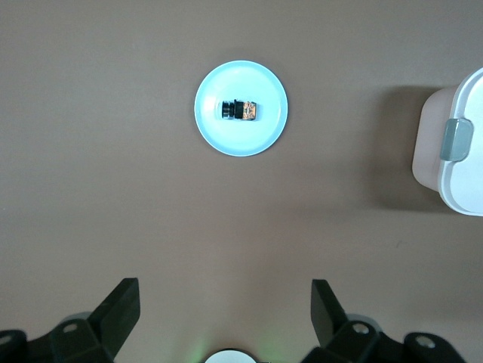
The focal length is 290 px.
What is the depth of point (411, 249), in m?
0.647
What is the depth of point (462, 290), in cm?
66.2
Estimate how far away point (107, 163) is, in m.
0.626
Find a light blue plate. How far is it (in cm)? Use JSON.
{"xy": [240, 79], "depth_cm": 58.0}
